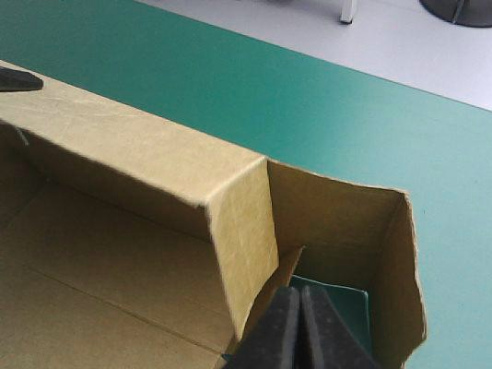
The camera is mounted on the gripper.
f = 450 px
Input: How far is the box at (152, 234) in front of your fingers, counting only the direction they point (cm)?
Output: 33.4 centimetres
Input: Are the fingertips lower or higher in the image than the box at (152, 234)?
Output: lower
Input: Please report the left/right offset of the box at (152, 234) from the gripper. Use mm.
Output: left 152 millimetres
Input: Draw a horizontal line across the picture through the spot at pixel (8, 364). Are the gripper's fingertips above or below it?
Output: above
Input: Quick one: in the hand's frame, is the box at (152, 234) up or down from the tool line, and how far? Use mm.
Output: down 131 millimetres
